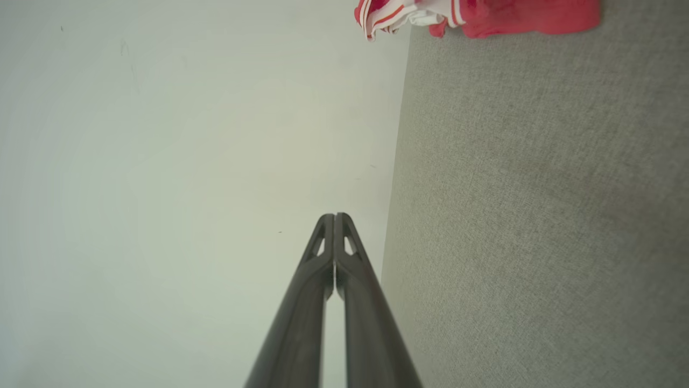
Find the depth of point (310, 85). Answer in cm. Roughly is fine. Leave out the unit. 49
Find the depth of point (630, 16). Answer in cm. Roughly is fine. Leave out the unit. 11
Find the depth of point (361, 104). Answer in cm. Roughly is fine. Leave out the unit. 51
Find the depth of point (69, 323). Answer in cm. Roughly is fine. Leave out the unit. 54
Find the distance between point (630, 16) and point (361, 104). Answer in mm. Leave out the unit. 426
